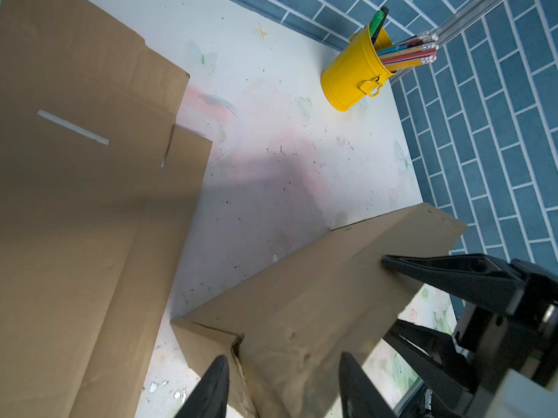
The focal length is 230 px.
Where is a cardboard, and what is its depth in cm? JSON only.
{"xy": [322, 303], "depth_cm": 15.5}
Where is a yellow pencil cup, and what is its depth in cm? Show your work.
Position in the image: (357, 73)
Edges: (340, 53), (381, 86)
Apparent span = √((381 − 340)² + (86 − 53)²) = 53 px
Physical span ≈ 9.8 cm
Distance = focal length × physical span / apparent span = 230 × 9.8 / 53 = 42.5 cm
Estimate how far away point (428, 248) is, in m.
0.224
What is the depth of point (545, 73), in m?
0.515
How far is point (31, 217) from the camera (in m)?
0.205
